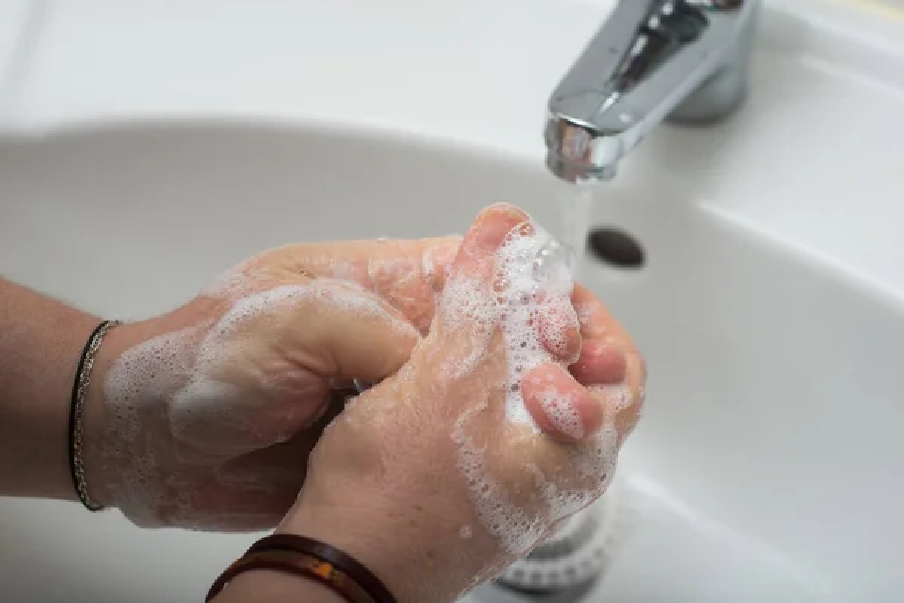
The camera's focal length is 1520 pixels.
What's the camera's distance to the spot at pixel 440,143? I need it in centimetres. 62.9
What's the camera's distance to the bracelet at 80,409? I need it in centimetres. 53.6
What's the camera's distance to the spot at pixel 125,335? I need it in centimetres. 53.5
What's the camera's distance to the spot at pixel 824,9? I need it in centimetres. 64.3
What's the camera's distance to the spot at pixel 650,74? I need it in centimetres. 57.1
